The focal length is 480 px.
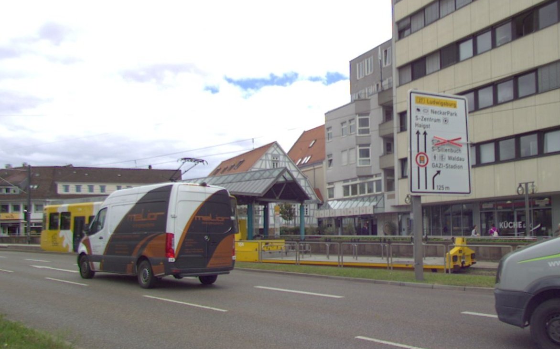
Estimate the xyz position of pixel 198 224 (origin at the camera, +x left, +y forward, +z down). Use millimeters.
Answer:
(1813, 11030, 1109)

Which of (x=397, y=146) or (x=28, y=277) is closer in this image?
(x=28, y=277)

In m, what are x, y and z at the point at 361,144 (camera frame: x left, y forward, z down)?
(-7.78, 44.66, -2.82)

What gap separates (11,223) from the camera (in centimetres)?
8064

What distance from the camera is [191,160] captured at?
2633cm

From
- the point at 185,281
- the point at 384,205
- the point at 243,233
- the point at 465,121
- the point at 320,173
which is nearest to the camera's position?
the point at 185,281

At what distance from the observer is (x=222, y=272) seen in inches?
443

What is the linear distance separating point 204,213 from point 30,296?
13.6ft

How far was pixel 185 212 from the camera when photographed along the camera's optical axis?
11.2m

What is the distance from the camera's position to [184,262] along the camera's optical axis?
10970 millimetres

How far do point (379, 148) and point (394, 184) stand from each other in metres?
5.20

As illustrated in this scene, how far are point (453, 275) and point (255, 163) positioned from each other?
42836mm

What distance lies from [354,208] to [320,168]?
16645 millimetres

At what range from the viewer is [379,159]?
43.1m

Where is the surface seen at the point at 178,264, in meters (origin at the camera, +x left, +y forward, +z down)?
(2.24, 11.03, 1.99)

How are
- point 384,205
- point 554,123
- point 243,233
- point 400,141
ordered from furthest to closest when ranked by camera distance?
point 384,205
point 400,141
point 554,123
point 243,233

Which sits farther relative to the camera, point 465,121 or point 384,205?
point 384,205

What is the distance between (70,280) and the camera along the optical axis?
15.2 meters

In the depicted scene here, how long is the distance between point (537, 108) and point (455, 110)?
57.1 ft

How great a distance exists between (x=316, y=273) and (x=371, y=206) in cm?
2842

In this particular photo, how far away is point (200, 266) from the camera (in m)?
10.8

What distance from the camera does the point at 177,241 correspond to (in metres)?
11.3

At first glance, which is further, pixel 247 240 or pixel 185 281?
pixel 247 240
